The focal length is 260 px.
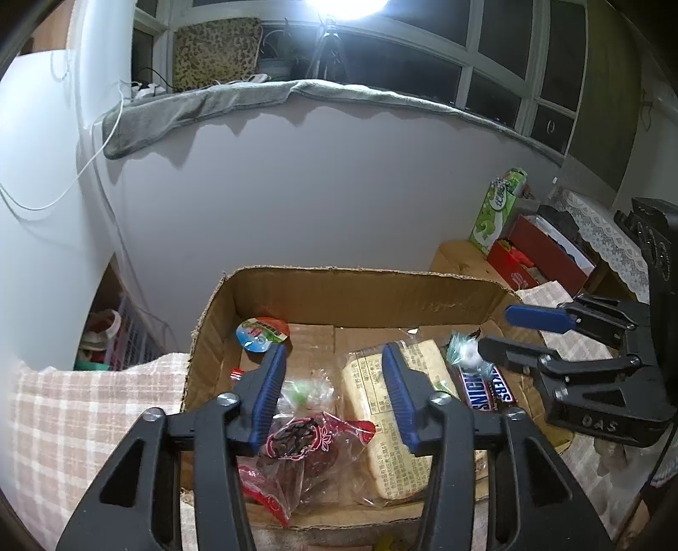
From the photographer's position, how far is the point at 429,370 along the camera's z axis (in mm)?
164

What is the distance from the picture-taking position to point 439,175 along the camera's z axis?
0.635 m

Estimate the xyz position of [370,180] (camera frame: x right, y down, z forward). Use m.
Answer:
(0.087, -0.243, 0.592)

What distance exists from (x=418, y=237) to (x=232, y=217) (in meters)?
0.544

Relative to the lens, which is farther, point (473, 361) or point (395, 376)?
point (473, 361)

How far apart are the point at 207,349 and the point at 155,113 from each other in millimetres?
479

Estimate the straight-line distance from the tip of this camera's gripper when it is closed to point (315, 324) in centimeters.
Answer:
10.3

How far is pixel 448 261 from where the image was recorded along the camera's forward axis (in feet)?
2.594

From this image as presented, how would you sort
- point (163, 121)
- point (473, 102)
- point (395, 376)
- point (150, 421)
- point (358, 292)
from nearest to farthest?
point (150, 421), point (395, 376), point (358, 292), point (163, 121), point (473, 102)

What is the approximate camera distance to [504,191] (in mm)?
665

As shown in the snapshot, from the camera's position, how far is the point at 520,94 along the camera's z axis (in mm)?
1163

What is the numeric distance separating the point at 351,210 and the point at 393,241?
7.22 inches

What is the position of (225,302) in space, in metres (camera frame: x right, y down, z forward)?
(-0.082, 0.016, 0.185)

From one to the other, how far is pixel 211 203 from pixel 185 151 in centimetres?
13.3

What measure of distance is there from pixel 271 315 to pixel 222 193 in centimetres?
40.1

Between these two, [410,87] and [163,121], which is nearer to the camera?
[163,121]

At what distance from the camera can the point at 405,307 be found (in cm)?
22.6

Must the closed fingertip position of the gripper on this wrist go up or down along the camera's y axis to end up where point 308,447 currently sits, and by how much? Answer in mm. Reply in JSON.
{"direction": "down", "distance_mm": 49}

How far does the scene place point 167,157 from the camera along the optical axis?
0.404 meters

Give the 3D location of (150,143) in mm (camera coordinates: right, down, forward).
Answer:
(-363, -272, 364)

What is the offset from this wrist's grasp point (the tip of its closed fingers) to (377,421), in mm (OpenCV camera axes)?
(26, 51, 10)

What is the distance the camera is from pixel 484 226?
0.782 m

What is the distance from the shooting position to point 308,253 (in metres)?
0.685

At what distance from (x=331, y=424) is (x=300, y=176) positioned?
0.516 meters

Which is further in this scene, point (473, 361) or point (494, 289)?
point (494, 289)

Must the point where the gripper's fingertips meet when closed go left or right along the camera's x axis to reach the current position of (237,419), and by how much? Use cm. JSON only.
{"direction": "left", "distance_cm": 3.0}

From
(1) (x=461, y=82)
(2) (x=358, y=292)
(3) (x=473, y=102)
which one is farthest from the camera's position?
(3) (x=473, y=102)
